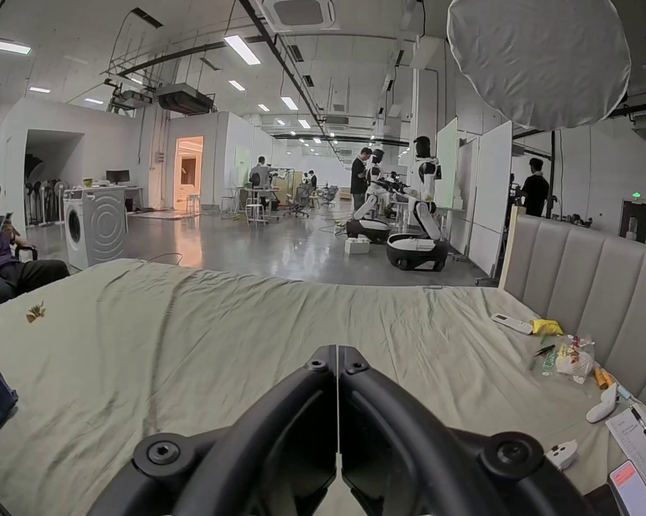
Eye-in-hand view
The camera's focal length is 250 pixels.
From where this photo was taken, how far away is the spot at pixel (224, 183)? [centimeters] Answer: 649.8cm
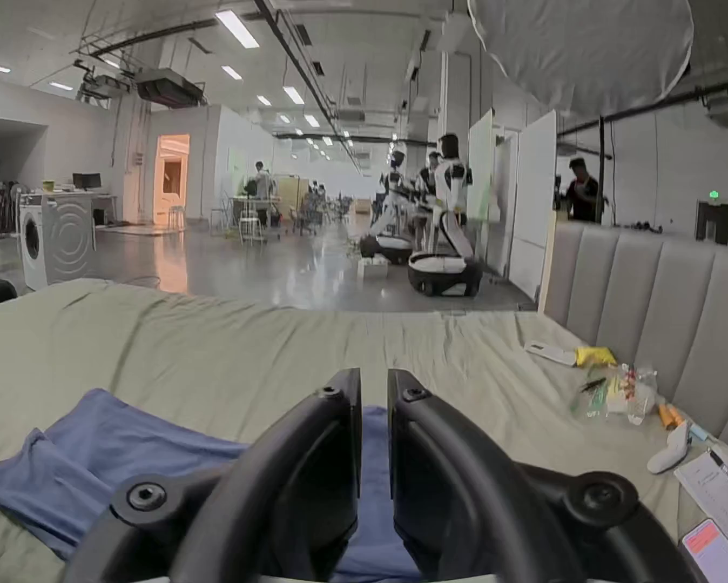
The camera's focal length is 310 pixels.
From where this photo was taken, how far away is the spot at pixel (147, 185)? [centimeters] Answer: 600.3cm
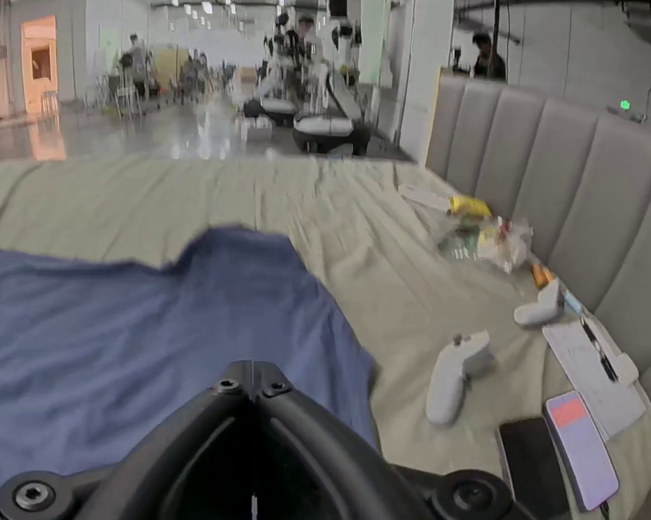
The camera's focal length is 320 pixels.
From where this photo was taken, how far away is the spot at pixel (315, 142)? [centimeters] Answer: 268.9cm
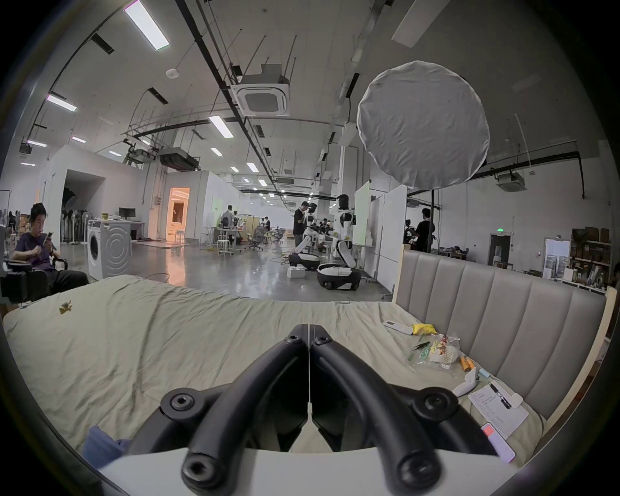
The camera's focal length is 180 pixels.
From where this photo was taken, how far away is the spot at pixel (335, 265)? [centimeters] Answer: 309.2cm
